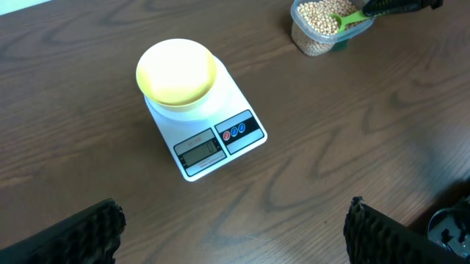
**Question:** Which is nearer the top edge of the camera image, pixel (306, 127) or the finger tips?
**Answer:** Pixel (306, 127).

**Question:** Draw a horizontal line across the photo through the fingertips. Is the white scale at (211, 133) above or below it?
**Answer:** Above.

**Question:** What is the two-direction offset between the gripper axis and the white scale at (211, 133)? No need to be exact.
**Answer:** Left 4 centimeters, down 10 centimeters.

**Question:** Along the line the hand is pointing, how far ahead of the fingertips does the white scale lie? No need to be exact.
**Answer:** 27 centimeters.

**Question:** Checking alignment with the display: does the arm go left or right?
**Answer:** Left.

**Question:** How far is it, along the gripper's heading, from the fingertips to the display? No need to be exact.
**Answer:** 25 centimeters.

